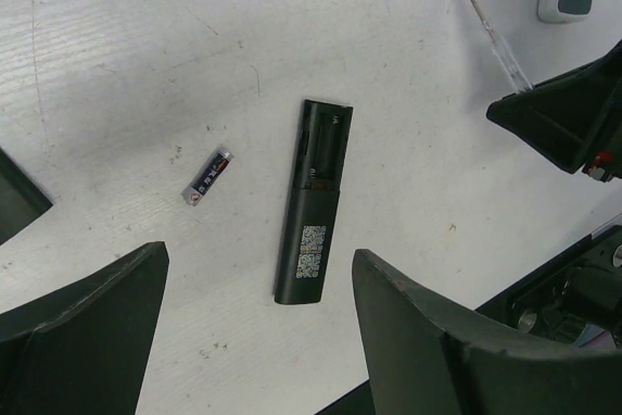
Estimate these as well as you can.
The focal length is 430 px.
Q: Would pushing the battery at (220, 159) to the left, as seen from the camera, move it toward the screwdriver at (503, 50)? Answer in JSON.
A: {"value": "no"}
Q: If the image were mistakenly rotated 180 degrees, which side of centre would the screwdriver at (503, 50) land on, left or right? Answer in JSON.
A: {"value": "left"}
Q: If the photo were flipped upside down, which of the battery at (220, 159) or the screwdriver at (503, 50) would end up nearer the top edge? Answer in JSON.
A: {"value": "the battery"}
